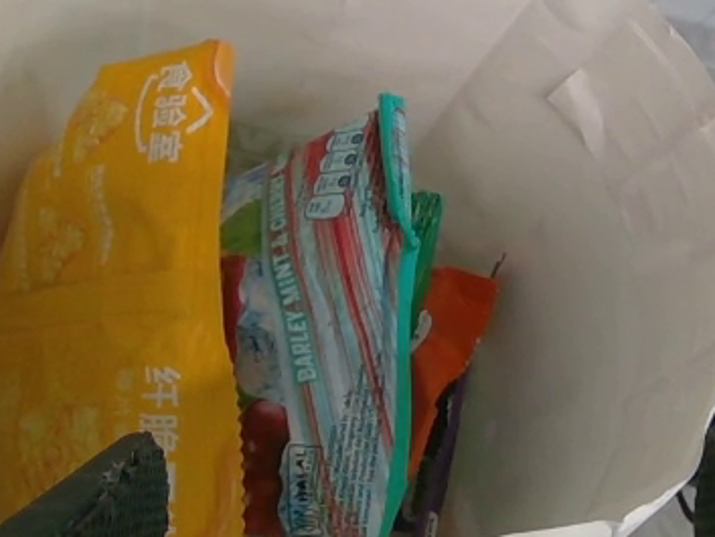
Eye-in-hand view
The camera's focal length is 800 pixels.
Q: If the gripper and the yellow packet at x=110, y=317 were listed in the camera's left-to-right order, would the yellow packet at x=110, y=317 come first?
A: yes
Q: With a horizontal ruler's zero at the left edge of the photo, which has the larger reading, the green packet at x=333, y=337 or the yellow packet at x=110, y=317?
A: the green packet
